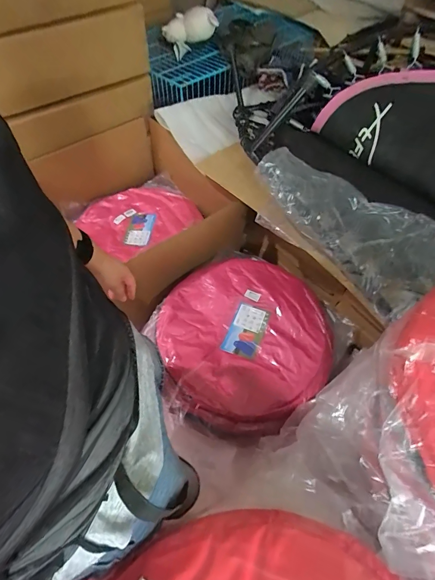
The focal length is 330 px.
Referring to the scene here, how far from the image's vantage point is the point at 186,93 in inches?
51.02

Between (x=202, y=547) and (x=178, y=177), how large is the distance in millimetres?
1306

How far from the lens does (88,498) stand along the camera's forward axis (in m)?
0.265

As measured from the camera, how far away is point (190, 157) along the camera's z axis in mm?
1220

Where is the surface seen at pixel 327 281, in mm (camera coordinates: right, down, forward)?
(385, -31, 1167)

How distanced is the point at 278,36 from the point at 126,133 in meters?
0.733

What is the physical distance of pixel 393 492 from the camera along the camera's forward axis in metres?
0.426

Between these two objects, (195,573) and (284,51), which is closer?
(195,573)

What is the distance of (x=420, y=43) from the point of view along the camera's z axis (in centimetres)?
126.9

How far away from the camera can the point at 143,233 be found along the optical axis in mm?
1404

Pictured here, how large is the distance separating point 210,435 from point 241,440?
0.279 feet

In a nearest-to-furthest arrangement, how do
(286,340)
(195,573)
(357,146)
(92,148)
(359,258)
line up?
(195,573) < (359,258) < (286,340) < (357,146) < (92,148)

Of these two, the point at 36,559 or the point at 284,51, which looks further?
the point at 284,51

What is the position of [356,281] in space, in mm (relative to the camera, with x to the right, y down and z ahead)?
(378, -24, 911)

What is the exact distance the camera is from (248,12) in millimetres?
1442

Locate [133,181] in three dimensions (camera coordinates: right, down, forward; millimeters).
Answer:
(-420, -541, 1672)

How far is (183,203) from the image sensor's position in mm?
1425

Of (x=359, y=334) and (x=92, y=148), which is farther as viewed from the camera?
(x=92, y=148)

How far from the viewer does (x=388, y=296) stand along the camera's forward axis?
0.916 meters

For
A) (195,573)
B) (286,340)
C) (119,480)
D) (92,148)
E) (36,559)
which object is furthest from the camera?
(92,148)

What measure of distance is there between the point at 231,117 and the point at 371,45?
1.717 ft

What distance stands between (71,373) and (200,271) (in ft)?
3.205

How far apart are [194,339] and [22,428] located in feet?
2.836
